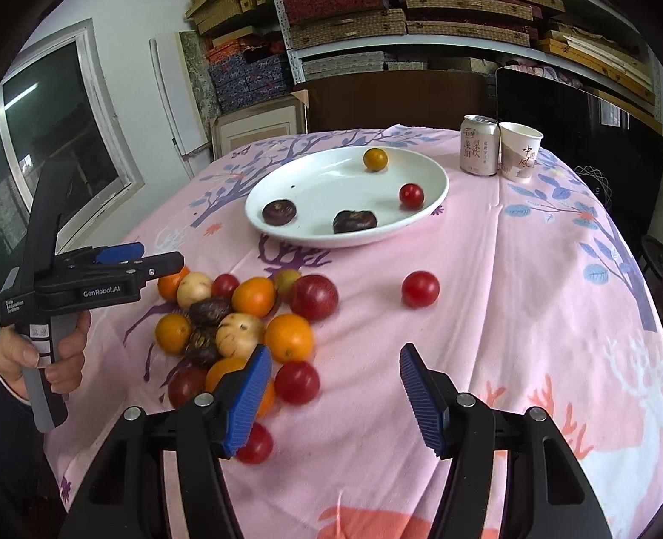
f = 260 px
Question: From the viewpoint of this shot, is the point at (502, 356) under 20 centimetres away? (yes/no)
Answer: yes

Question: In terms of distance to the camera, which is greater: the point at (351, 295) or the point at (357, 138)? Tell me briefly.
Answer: The point at (357, 138) is farther.

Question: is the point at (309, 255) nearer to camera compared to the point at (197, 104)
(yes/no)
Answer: yes

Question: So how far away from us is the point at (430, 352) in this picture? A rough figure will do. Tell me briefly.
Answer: Somewhere near 17 centimetres.

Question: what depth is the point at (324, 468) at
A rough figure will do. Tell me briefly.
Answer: Estimated at 12 centimetres.

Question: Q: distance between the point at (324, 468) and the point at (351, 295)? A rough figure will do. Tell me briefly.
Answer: Approximately 14 centimetres.

